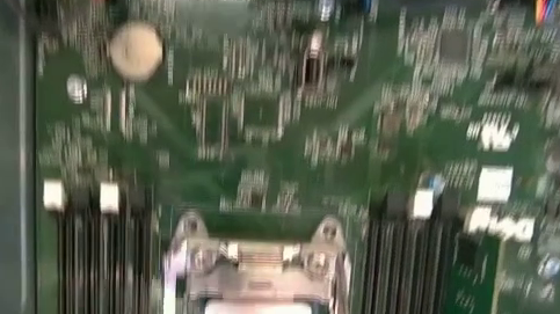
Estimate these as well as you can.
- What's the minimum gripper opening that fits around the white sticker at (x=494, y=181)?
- 1.4 centimetres
